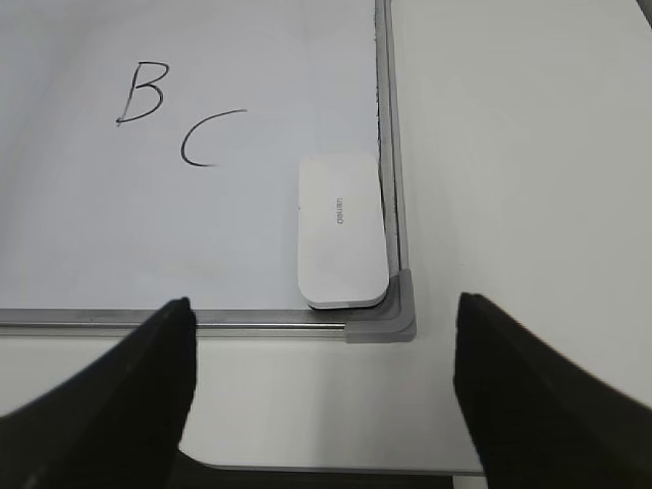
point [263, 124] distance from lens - 0.454m
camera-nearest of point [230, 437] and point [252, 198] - Point [230, 437]
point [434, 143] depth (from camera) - 0.431m
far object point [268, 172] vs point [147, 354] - Point [268, 172]
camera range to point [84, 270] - 0.378m
